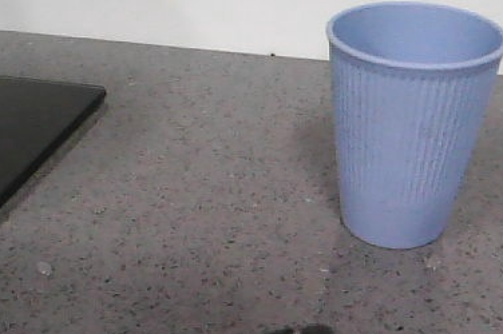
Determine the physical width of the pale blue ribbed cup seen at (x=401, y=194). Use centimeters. 7 cm
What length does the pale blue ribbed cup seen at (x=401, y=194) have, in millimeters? 122 mm
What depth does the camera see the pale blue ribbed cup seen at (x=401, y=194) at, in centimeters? 31 cm
